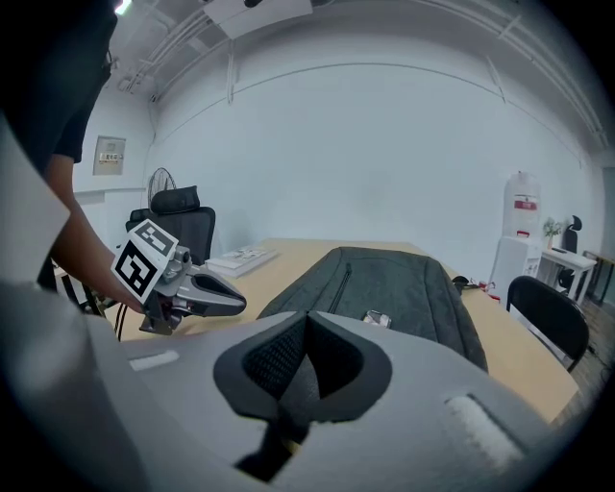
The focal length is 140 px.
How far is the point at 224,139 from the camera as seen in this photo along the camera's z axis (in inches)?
40.18

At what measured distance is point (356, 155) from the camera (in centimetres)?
79.0

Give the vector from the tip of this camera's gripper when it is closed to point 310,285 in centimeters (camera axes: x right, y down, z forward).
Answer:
(1.4, 3.6, 18.4)

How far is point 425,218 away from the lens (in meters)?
0.750

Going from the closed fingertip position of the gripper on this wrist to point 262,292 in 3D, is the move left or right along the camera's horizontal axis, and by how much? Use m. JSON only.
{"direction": "left", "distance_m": 0.108}

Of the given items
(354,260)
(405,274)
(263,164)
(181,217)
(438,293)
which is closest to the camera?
(438,293)

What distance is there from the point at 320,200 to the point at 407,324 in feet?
2.772

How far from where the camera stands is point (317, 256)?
634mm

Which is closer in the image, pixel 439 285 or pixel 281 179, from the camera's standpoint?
pixel 439 285

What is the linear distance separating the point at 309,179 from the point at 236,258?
2.228 ft

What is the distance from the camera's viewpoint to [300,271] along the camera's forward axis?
482 millimetres

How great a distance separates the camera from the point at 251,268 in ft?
1.600

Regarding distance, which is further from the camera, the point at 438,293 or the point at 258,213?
the point at 258,213

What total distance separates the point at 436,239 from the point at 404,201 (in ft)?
1.106

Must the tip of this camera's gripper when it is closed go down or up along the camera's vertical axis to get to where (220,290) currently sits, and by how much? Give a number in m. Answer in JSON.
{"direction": "down", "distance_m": 0.027}

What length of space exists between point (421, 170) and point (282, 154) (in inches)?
35.85

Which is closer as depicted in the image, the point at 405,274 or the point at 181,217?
the point at 405,274

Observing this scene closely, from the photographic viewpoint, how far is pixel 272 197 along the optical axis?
3.331ft

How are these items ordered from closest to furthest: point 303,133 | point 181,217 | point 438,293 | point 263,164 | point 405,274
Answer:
point 438,293 → point 405,274 → point 181,217 → point 303,133 → point 263,164

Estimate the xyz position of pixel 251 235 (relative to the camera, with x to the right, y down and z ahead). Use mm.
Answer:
(-462, -54, 1148)

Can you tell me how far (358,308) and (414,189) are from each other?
0.869m

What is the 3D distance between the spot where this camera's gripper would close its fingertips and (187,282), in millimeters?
170

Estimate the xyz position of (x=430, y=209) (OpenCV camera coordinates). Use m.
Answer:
(0.765, -0.201, 0.727)

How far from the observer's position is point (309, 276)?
1.059ft

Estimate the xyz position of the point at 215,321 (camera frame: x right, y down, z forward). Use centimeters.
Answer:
(-18.5, 15.9, 24.3)

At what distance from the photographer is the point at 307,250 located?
2.412 ft

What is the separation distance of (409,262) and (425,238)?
0.681m
